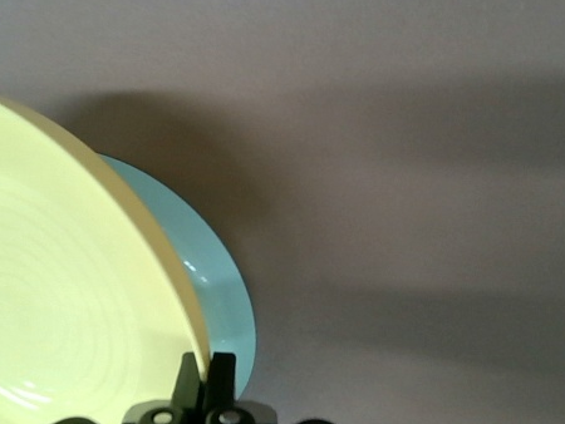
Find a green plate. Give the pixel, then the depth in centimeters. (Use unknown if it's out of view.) column 222, row 295, 23.1 centimeters
